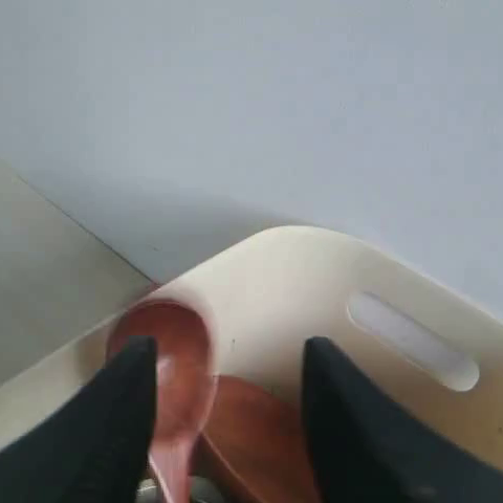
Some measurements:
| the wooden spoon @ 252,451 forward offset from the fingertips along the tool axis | 98 mm |
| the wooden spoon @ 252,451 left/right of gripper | Right |
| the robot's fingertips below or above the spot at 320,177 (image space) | Below |
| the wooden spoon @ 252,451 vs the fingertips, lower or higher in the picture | Lower |
